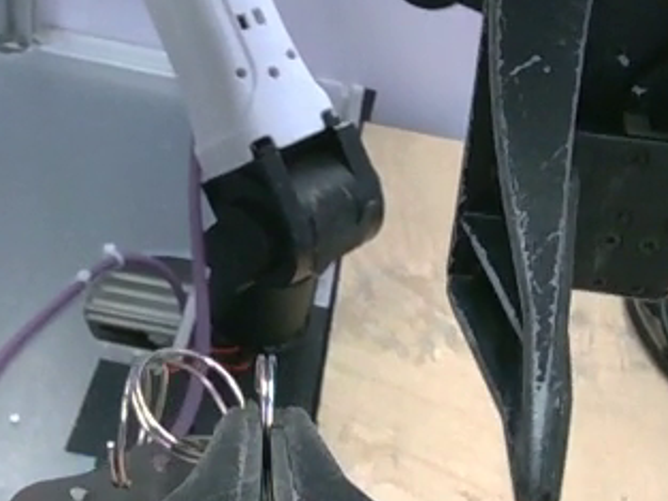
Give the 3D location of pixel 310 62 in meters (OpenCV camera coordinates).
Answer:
(-0.021, -0.163, 0.798)

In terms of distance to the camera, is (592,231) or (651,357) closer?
(592,231)

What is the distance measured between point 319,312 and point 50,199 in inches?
8.04

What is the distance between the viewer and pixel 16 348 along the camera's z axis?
536 millimetres

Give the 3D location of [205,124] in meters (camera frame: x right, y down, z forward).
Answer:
(-0.067, -0.066, 0.479)

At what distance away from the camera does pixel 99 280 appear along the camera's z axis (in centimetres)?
58.1

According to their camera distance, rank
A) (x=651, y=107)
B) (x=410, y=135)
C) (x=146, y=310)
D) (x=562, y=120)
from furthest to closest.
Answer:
(x=410, y=135) → (x=146, y=310) → (x=651, y=107) → (x=562, y=120)

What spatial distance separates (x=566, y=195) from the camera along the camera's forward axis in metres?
0.205

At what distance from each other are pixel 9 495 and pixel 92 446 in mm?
50

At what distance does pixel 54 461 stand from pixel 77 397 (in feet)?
0.141

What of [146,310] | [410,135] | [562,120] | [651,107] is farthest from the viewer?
[410,135]

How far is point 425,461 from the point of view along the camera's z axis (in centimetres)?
53.9

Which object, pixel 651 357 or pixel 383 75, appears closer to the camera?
pixel 651 357

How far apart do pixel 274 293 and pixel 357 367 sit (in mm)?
95

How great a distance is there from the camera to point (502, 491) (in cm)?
53.3

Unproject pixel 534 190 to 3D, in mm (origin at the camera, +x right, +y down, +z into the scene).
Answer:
(43, -13, 205)

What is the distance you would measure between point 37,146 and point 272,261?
284mm

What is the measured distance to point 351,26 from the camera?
2.517 feet

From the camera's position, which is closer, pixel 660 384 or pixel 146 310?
pixel 146 310

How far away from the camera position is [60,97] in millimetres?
724

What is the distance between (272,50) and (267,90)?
2.2cm

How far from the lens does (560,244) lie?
0.667 feet

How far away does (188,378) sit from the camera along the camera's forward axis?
540 mm
